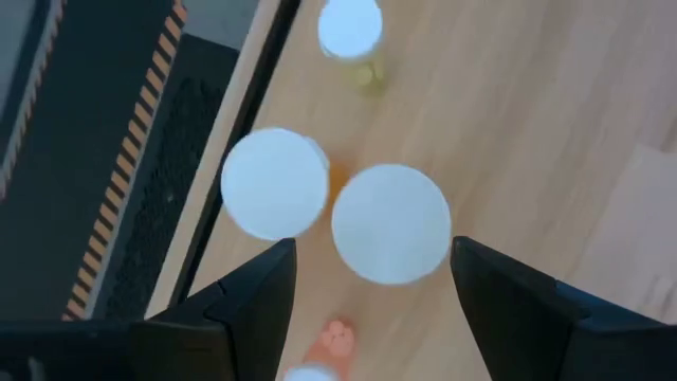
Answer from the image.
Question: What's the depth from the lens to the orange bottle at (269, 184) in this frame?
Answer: 0.134 metres

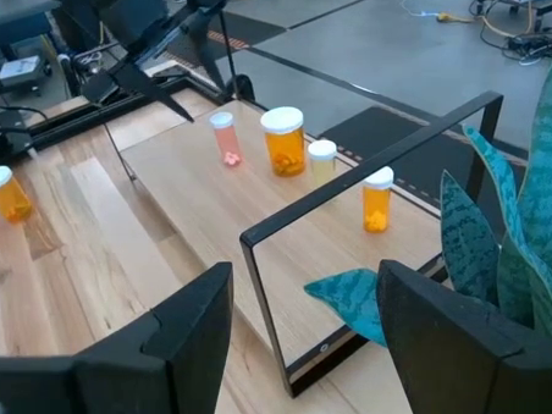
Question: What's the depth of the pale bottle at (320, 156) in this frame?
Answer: 0.367 metres

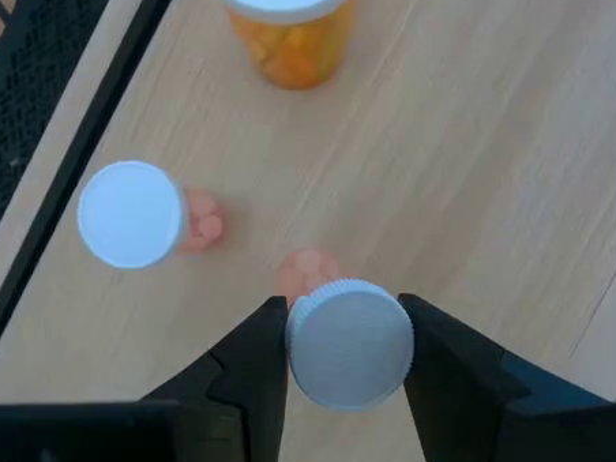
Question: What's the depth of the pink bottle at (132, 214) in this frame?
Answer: 0.103 metres

